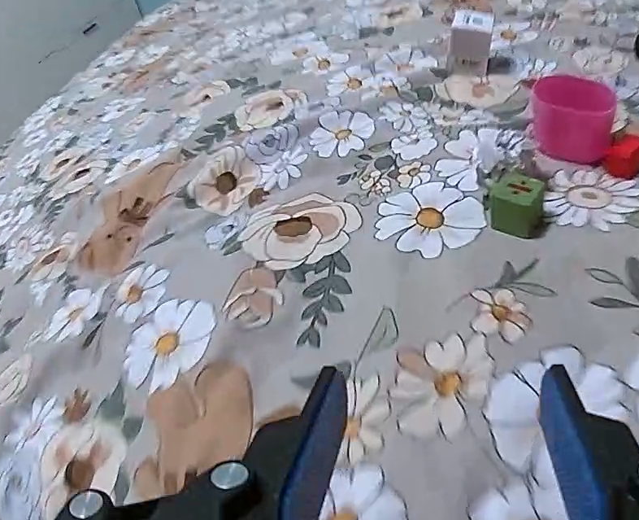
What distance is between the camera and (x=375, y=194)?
0.379m

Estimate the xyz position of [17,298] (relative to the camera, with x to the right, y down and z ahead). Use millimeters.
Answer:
(-320, 38, 450)

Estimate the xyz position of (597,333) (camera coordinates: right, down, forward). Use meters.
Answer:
(0.146, 0.040, 0.235)

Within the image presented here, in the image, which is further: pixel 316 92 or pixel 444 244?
pixel 316 92

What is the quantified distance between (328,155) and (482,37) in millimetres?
198

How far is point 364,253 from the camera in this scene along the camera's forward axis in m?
0.338

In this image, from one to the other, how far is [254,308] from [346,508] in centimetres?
15.2

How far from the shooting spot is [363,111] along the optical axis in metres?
0.469

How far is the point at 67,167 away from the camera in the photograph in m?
0.645

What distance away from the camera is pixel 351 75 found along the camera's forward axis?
540mm

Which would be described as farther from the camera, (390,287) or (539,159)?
(539,159)

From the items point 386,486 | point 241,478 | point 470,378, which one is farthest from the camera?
point 470,378

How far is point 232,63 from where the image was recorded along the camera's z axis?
27.88 inches

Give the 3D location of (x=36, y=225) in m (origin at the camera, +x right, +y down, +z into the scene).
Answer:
(-0.356, -0.040, 0.548)

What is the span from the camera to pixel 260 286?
1.134 ft

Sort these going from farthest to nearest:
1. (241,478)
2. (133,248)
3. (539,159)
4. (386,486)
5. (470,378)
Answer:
(133,248)
(539,159)
(470,378)
(386,486)
(241,478)

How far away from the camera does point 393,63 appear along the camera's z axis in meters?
0.534

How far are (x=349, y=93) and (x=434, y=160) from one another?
16.4 centimetres

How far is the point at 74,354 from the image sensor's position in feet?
1.181

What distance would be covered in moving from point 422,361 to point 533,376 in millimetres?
60

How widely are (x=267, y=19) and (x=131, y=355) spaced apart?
733 mm

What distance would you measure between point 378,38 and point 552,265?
45.3 cm

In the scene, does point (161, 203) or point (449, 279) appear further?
point (161, 203)
